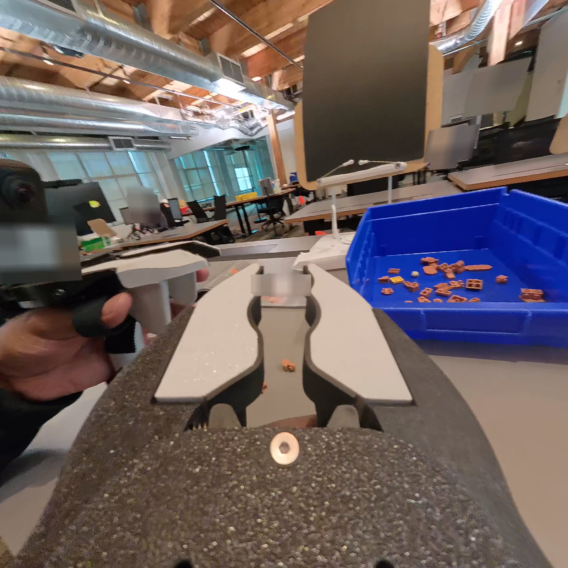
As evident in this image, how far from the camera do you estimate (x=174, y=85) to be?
4896mm

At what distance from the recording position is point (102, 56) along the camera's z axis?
258.7 cm

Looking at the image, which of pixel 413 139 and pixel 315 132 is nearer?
pixel 413 139

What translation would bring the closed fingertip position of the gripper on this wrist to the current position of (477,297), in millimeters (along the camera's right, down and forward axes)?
(245, 27, 158)

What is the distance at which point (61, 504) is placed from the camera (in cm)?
4.5

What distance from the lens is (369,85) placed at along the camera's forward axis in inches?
21.41

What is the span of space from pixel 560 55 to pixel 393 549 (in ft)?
27.860

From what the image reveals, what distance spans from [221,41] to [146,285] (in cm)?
573.5

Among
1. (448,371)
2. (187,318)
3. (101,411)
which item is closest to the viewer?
(101,411)

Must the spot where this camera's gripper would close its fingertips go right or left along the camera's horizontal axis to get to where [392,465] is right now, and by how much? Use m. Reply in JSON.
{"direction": "right", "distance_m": 0.022}

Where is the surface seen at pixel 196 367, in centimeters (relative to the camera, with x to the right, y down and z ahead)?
(-2.6, 2.5, 7.0)

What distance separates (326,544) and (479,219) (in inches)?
20.33

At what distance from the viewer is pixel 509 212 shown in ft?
1.156

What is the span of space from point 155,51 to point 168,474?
13.717ft

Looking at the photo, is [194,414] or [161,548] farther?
[194,414]

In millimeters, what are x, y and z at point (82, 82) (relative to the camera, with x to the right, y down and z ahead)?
(-3564, -3564, 4225)

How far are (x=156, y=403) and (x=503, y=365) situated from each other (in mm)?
277

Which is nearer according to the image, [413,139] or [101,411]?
[101,411]

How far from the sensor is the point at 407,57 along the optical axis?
0.497 m

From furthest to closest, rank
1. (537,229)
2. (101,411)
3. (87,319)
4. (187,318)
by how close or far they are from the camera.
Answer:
(537,229) → (87,319) → (187,318) → (101,411)

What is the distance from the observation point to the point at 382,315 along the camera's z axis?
9.2 cm

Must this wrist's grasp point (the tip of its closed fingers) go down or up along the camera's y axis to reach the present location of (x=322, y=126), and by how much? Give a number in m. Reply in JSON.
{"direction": "up", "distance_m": 0.396}

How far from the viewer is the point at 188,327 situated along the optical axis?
0.276ft

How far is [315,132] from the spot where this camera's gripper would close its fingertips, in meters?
0.624

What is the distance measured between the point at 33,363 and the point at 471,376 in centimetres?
34.6

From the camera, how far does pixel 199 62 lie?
3391mm

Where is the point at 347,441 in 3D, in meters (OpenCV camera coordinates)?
(0.013, 0.034, 0.051)
